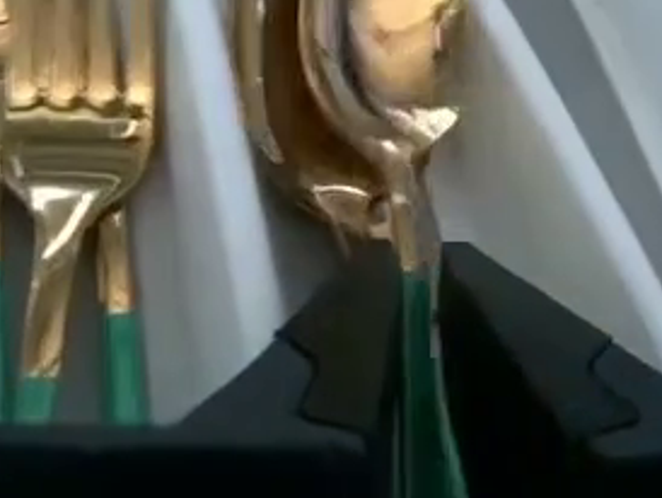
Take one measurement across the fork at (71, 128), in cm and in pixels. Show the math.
True span ≈ 2.3 cm
Edge pixels: (6, 128), (153, 128)
Apparent span = 153 - 6 = 147 px
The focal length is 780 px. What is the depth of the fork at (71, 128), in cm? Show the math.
Depth = focal length · true span / apparent span = 780 · 2.3 / 147 = 12.2 cm
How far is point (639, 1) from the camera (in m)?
0.20
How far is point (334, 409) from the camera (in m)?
0.06
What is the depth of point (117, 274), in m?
0.12
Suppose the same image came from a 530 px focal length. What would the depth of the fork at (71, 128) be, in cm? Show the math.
Depth = focal length · true span / apparent span = 530 · 2.3 / 147 = 8.3 cm
